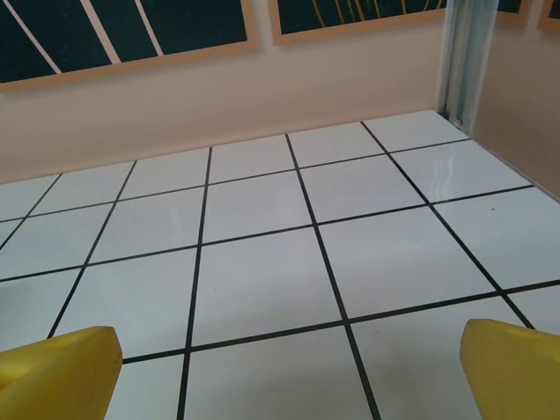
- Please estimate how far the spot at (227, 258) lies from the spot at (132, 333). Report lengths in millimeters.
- 86mm
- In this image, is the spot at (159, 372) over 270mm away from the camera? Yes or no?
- No
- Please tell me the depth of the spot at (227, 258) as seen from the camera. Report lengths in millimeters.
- 278mm
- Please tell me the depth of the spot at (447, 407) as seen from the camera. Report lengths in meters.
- 0.168m
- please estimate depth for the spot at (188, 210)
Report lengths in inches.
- 13.5in
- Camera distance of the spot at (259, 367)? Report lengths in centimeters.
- 19.9cm
